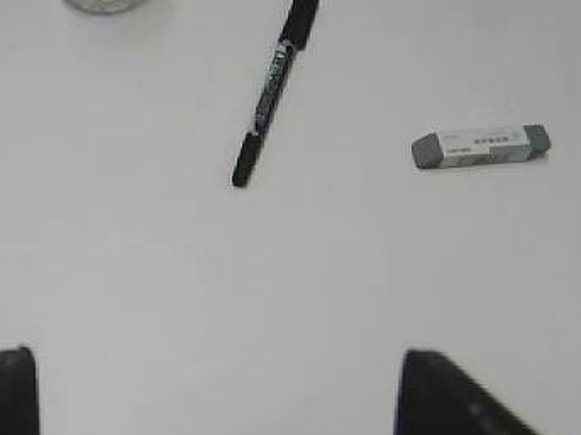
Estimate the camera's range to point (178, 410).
It's 34.6 cm away.
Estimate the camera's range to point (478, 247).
It's 40.3 cm away.
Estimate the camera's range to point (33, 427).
It's 11.5 cm away.
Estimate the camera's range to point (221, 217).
It's 39.6 cm away.
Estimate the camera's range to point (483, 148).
It's 42.2 cm away.
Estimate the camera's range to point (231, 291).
It's 37.7 cm away.
